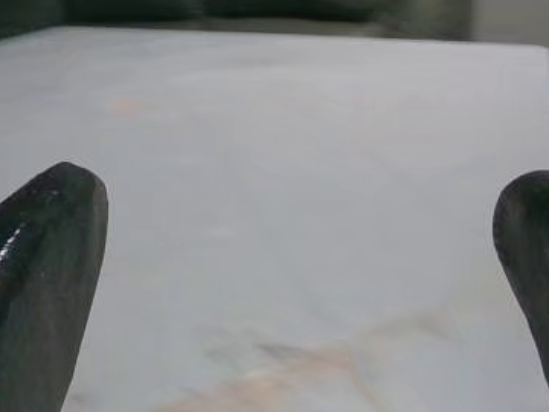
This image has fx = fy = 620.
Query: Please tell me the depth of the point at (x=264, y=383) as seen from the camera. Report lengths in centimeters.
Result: around 22.8 cm
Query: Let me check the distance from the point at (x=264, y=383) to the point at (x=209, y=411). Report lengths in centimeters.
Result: around 2.3 cm
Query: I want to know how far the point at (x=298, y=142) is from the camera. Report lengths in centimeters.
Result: around 47.6 cm
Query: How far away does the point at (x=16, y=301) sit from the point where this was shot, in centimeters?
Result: around 6.5 cm
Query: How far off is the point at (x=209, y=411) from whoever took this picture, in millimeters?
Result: around 215 mm
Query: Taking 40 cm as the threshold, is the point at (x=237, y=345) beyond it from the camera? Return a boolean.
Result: false
